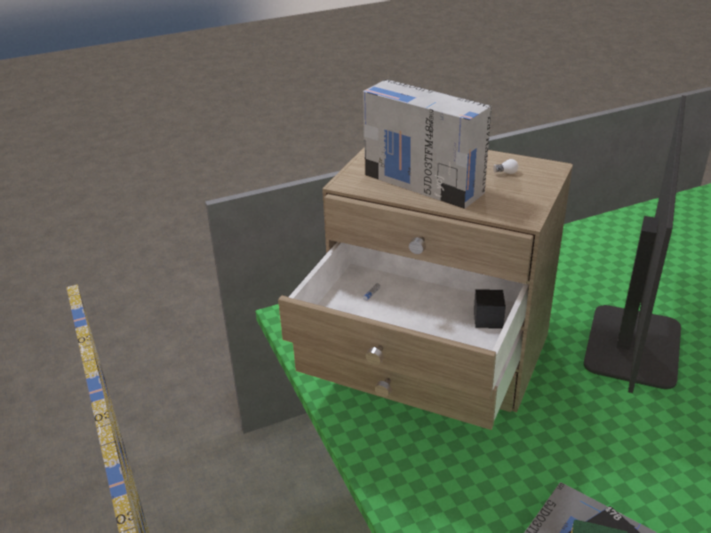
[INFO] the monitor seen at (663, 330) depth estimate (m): 1.53
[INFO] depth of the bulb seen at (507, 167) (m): 1.30
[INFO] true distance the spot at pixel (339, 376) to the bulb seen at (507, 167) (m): 0.46
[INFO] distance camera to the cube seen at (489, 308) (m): 1.24
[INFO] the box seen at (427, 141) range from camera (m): 1.20
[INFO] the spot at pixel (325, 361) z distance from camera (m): 1.28
